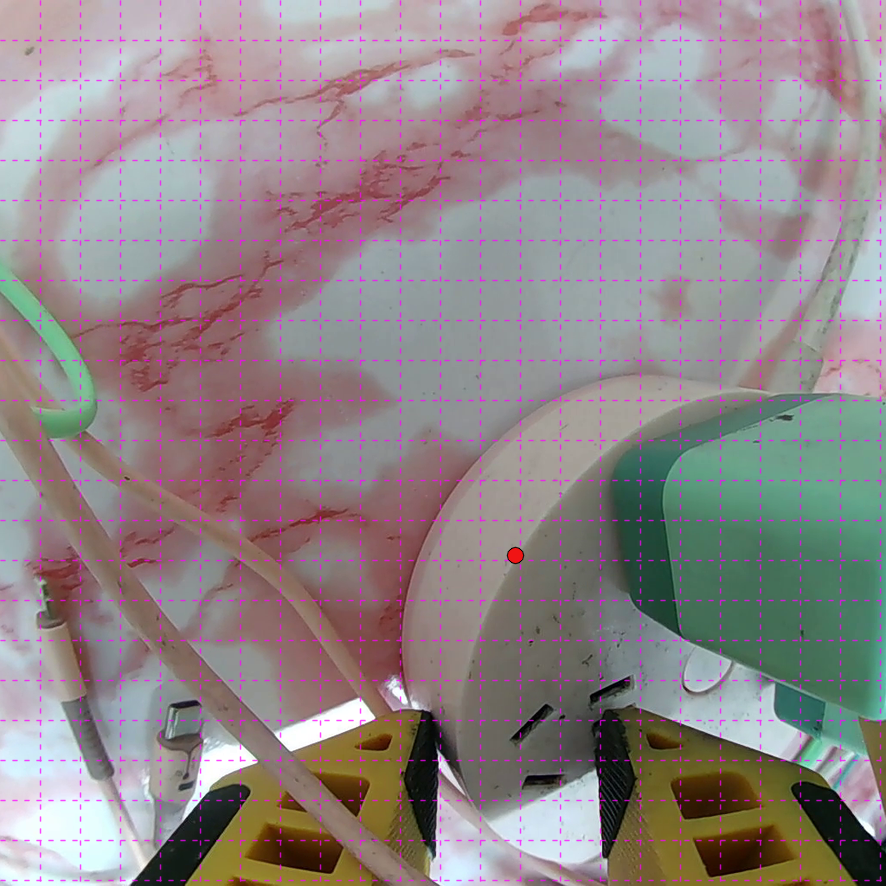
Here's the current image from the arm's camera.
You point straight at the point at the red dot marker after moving 1 centimetre to the right and 3 centimetres up.
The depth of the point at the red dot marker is 8 centimetres.
